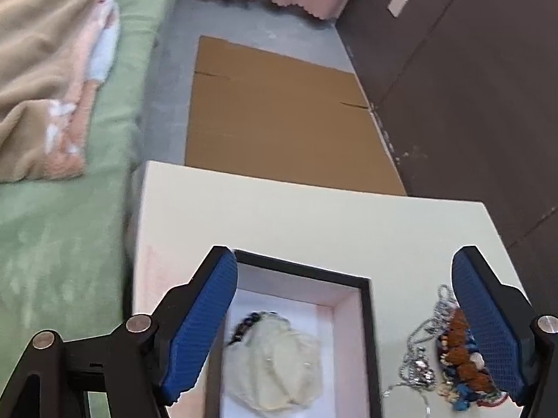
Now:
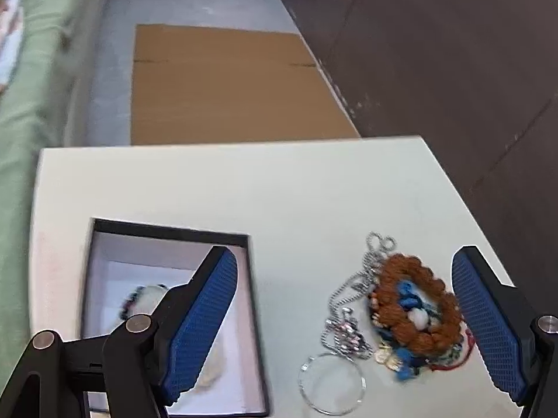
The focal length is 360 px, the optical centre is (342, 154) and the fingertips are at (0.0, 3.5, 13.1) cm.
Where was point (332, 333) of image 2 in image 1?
[408, 367]
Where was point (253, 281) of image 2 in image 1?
[371, 321]
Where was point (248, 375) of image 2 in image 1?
[349, 398]
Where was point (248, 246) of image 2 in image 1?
[369, 289]
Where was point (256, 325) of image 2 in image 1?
[374, 356]
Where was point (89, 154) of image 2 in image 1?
[187, 173]
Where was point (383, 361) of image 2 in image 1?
[444, 394]
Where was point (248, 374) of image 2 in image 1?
[347, 397]
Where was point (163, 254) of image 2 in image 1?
[277, 284]
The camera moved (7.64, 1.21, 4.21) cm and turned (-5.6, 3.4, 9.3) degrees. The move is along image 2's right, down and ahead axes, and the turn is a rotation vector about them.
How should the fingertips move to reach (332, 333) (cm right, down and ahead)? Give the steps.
Same point in image 1: (408, 367)
Lens distortion: too large to triangulate
Depth by eye: about 25.2 cm
Right of the camera: about -0.7 cm
Down from the camera: about 13.7 cm
From the fingertips = (right, down, depth) - fingertips = (-0.7, 13.7, 25.2) - (0.0, 3.5, 13.1) = (-0.7, 10.2, 12.1) cm
Between the fingers? no
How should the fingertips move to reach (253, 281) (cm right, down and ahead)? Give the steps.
Same point in image 1: (371, 321)
Lens distortion: too large to triangulate
Depth by eye: about 20.0 cm
Right of the camera: about -5.3 cm
Down from the camera: about 7.5 cm
From the fingertips = (right, down, depth) - fingertips = (-5.3, 7.5, 20.0) - (0.0, 3.5, 13.1) = (-5.3, 4.0, 6.9) cm
Between the fingers? no
